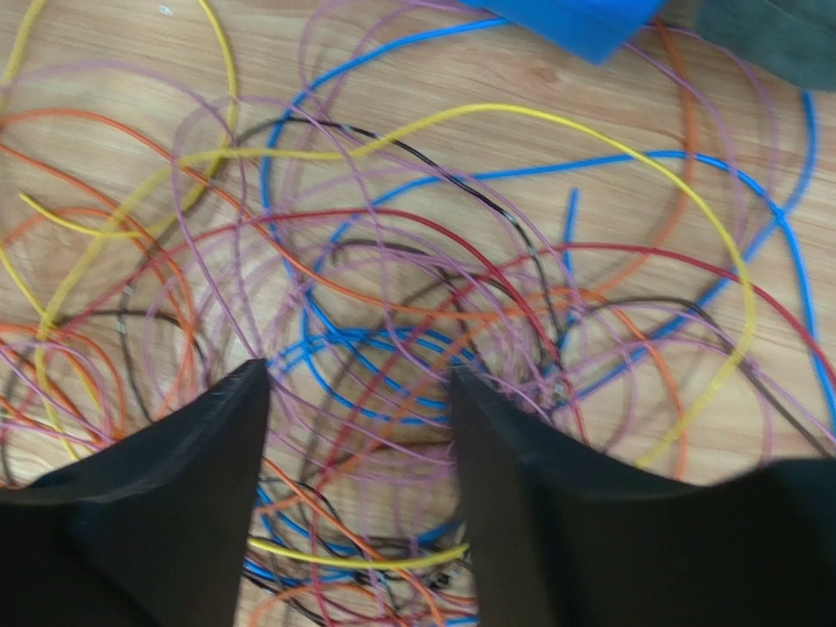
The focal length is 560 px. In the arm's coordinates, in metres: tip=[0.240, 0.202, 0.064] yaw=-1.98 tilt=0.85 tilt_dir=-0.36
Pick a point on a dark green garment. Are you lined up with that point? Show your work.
Dark green garment: at (831, 44)
Where the gripper would land, going straight down: (365, 356)
Error right in the image ≈ 0.104 m
Error up in the image ≈ 0.075 m
Image right, in the arm's axes = (cos(yaw), sin(yaw)) = (cos(-1.98), sin(-1.98)) = (-0.398, -0.917)
Image up, in the arm's axes = (-sin(yaw), cos(yaw)) = (0.917, -0.398)
Move = error right × image right + error up × image up = 0.104 × (-0.398, -0.917) + 0.075 × (0.917, -0.398) = (0.027, -0.125) m
New position = tip + move = (0.240, 0.202) + (0.027, -0.125) = (0.267, 0.077) m
Distance to move = √(0.027² + (-0.125)²) = 0.128 m
Lined up (within 0.02 m)? 0.128 ≥ 0.02, so no
